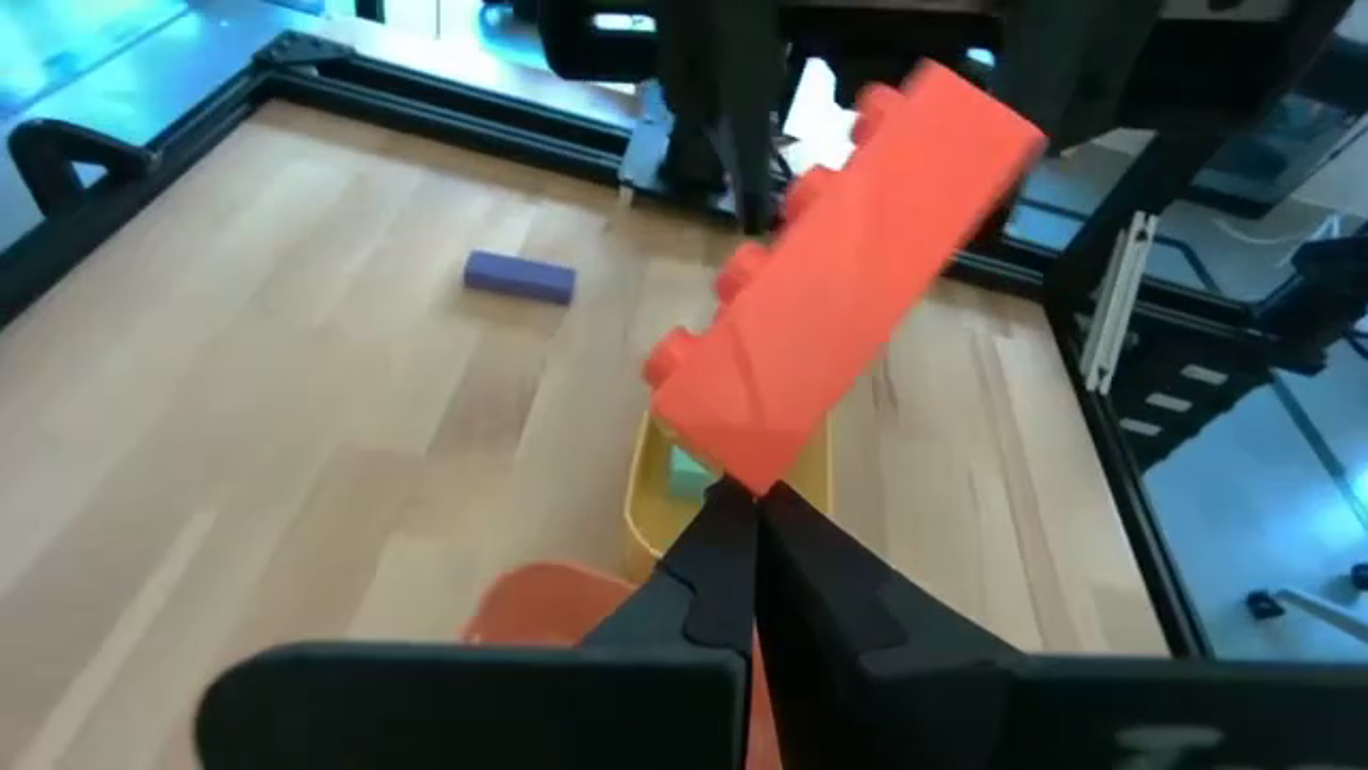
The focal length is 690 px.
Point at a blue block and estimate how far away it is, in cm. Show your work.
Pixel: (501, 274)
Opposite edges: (467, 267), (572, 286)
Size in the image = sqrt((572 - 467)**2 + (286 - 267)**2) = 107 px
True size ~ 7.5 cm
Depth = focal length * true size / size in the image = 690 * 7.5 / 107 = 48.4 cm
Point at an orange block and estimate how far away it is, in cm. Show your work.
Pixel: (749, 381)
Opposite edges: (689, 448), (975, 89)
Size in the image = sqrt((975 - 689)**2 + (448 - 89)**2) = 459 px
True size ~ 7.0 cm
Depth = focal length * true size / size in the image = 690 * 7.0 / 459 = 10.5 cm
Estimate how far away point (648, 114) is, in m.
0.66
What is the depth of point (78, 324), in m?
0.40
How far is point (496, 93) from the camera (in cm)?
63.6
